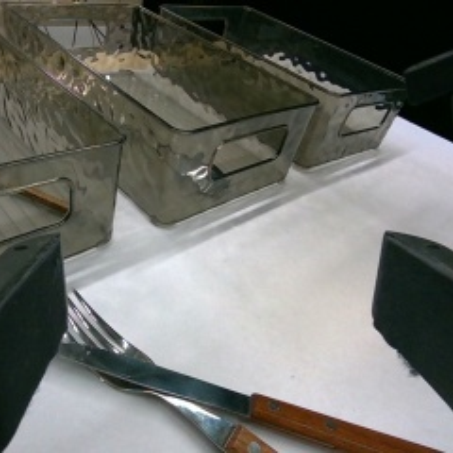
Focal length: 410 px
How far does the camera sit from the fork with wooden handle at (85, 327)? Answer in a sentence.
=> The fork with wooden handle at (85, 327) sits about 215 millimeters away.
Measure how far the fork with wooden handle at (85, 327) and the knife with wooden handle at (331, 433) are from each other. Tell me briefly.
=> Roughly 129 millimeters in a straight line.
